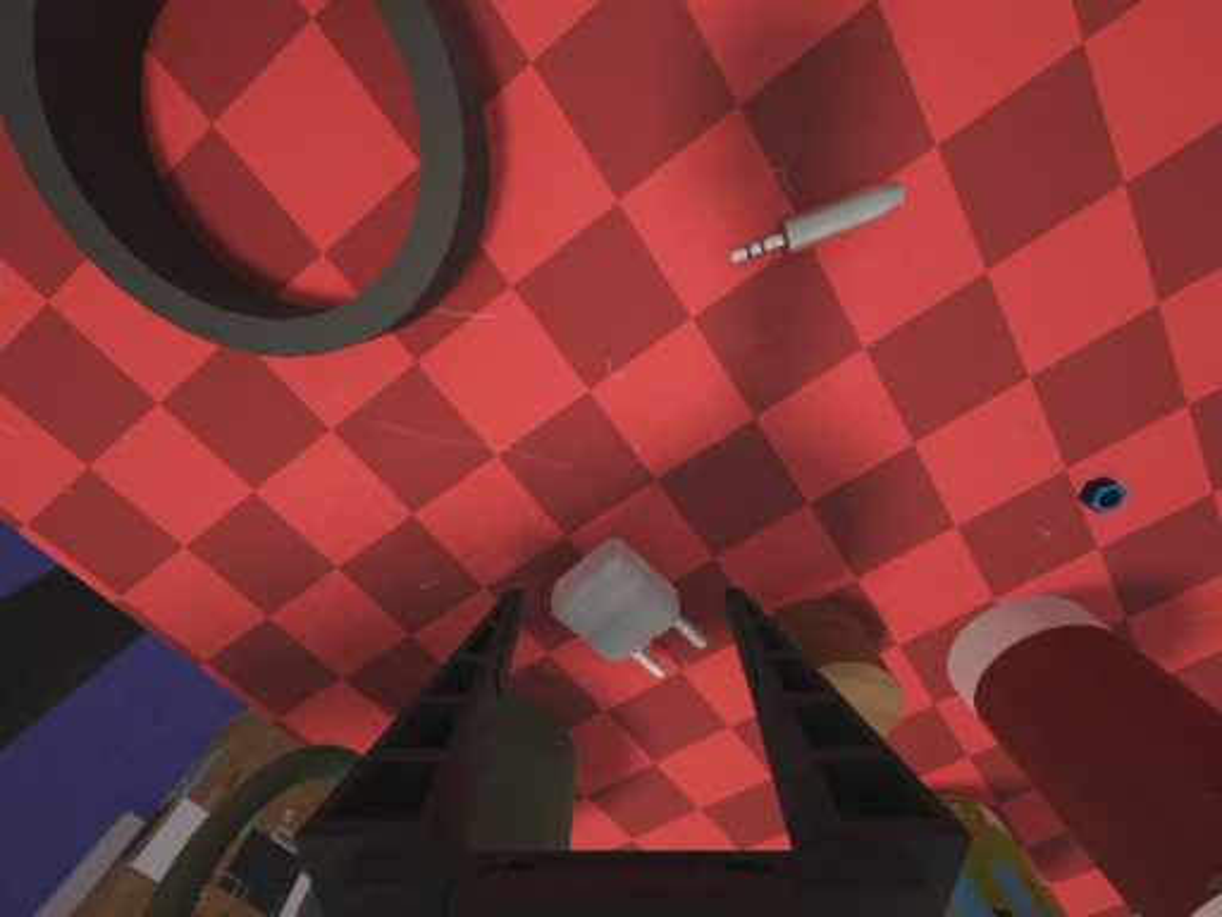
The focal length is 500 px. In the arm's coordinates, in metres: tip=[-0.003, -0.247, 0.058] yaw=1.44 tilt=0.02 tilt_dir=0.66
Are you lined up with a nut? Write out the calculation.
Nut: pixel (1103, 495)
Going straight down, the gripper lands at: (623, 577)
Offset right in the image ≈ 0.154 m
Offset up in the image ≈ 0.028 m
Image right, in the arm's axes = (cos(yaw), sin(yaw)) = (cos(1.44), sin(1.44)) = (0.130, 0.991)
Image up, in the arm's axes = (-sin(yaw), cos(yaw)) = (-0.991, 0.130)
Move = offset right × image right + offset up × image up = 0.154 × (0.130, 0.991) + 0.028 × (-0.991, 0.130) = (-0.008, 0.156) m
New position = tip + move = (-0.003, -0.247) + (-0.008, 0.156) = (-0.011, -0.091) m
Length of the move = √((-0.008)² + 0.156²) = 0.156 m
Lined up (within 0.02 m)? 0.156 ≥ 0.02, so no
